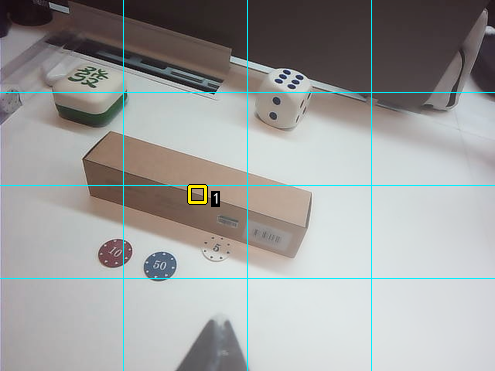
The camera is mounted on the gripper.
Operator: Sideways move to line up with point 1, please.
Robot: Roughly 6.5 cm left for point 1.
